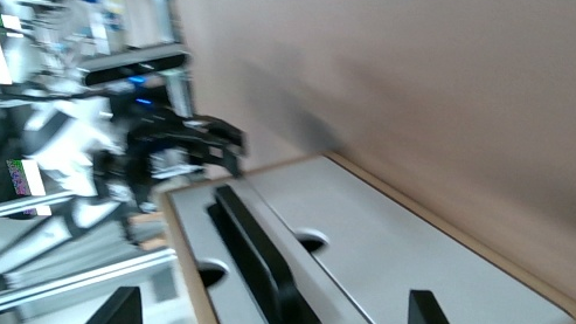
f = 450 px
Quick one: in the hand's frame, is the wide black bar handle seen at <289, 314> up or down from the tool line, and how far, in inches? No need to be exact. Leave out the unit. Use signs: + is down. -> 2
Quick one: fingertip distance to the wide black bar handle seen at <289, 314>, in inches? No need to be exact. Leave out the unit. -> 4
